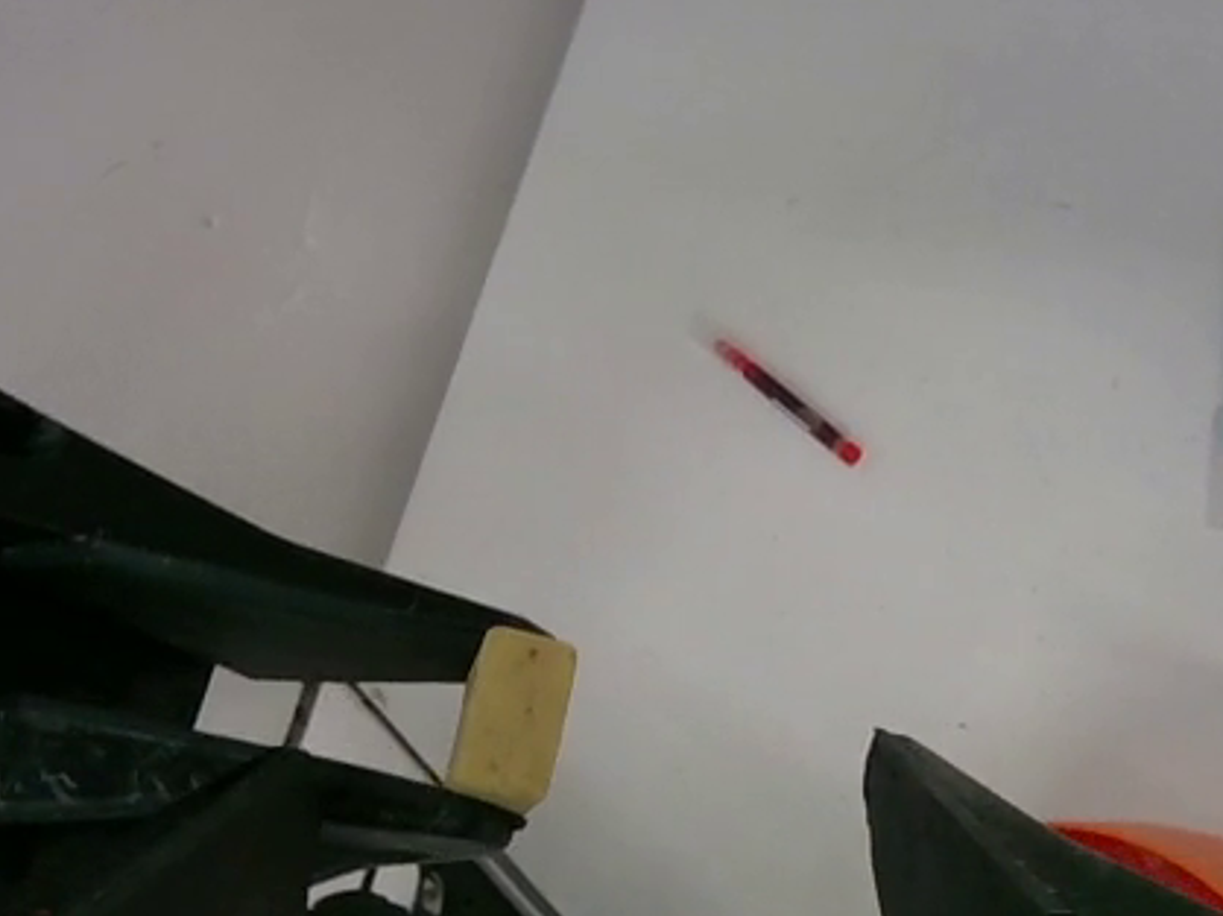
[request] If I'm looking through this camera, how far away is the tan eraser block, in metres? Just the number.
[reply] 0.156
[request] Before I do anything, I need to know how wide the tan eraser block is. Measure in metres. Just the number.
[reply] 0.014
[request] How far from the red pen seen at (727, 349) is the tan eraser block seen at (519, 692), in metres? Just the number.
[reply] 0.471
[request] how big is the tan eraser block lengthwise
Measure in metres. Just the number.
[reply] 0.023
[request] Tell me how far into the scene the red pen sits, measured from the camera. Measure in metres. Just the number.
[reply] 0.599
